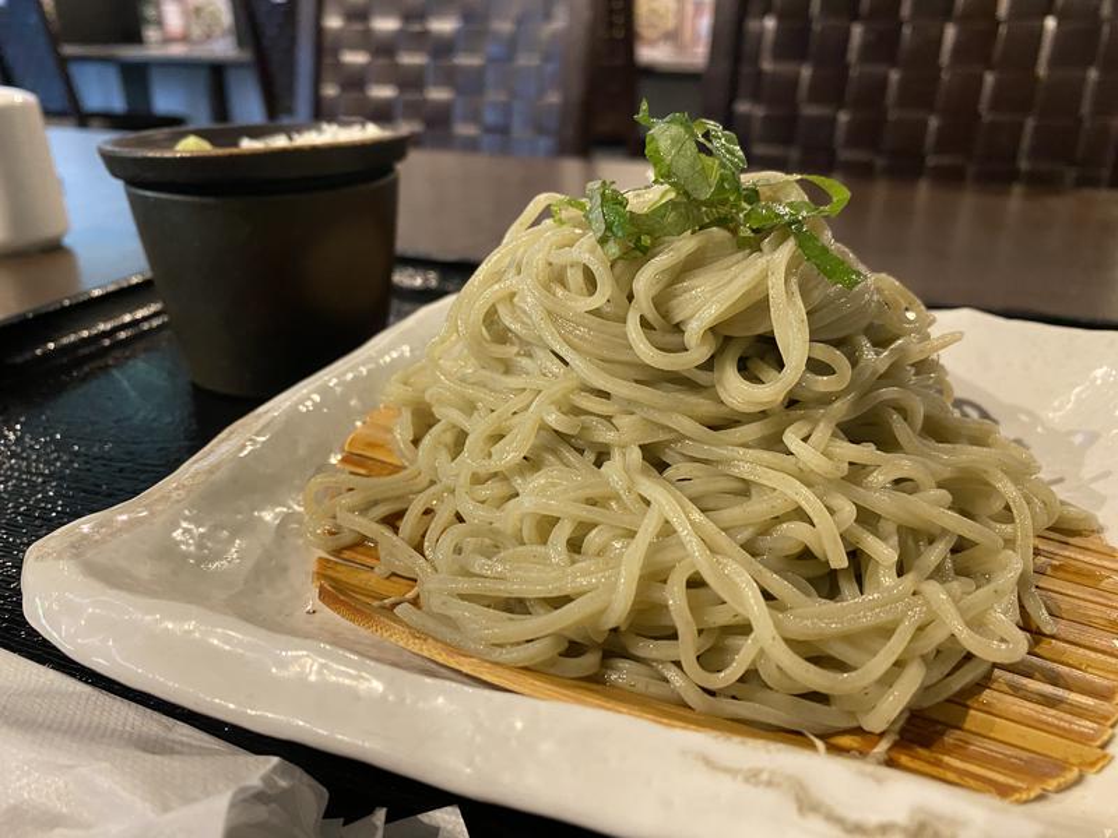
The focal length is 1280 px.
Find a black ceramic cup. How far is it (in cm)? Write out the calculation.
Position in the image: (263, 249)
Edge pixels: (101, 145), (383, 324)
Apparent size = sqrt((383 - 101)**2 + (324 - 145)**2) = 334 px
True size ~ 9.2 cm
Depth = focal length * true size / apparent size = 1280 * 9.2 / 334 = 35.3 cm
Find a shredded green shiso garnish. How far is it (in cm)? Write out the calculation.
Position in the image: (706, 197)
Edge pixels: (555, 203), (835, 214)
Apparent size = sqrt((835 - 555)**2 + (214 - 203)**2) = 280 px
True size ~ 5.9 cm
Depth = focal length * true size / apparent size = 1280 * 5.9 / 280 = 27.0 cm
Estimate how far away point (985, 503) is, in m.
0.282
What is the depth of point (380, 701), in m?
0.217
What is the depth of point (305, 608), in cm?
26.7
